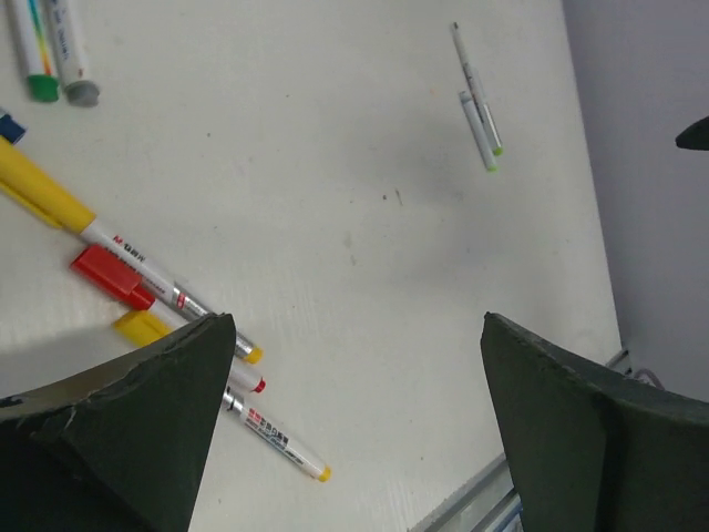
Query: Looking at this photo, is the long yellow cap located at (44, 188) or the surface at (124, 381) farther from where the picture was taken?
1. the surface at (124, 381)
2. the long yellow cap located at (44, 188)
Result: 2
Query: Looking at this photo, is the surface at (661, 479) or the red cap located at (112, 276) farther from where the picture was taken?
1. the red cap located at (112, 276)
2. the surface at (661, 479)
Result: 1
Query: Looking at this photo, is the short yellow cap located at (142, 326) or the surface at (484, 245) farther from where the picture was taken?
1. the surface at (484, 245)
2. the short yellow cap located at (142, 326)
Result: 1
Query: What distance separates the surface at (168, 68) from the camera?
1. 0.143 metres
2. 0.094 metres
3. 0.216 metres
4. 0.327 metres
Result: 3
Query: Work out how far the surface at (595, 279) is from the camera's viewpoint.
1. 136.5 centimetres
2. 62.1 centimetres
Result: 2
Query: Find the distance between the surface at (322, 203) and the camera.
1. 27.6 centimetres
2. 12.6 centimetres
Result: 1
